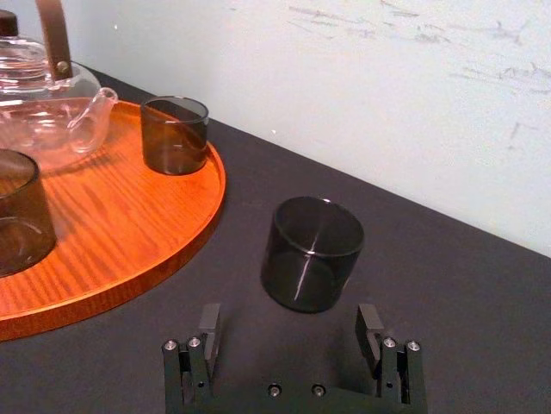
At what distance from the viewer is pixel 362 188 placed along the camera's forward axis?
405 millimetres

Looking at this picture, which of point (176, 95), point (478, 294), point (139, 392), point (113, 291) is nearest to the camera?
point (139, 392)

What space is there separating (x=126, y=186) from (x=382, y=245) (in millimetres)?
248

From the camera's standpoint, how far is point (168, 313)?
0.729 feet

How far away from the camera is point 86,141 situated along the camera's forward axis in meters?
0.304

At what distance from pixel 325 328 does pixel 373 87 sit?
0.883 feet

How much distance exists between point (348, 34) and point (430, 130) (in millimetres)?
136

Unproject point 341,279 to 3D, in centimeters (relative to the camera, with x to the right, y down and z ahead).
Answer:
(4.2, 4.4, 22.4)

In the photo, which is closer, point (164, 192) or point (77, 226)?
point (77, 226)

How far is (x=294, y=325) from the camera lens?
233 mm

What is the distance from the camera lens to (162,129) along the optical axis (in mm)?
319

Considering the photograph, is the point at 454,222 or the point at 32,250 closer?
the point at 32,250

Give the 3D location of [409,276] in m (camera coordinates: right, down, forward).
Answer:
(0.115, 0.056, 0.294)

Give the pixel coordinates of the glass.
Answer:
(312,254)

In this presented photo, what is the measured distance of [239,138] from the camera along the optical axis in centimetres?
45.6

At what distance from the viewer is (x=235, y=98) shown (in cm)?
46.6

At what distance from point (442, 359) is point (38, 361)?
250 mm

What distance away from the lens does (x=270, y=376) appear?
20.1 cm
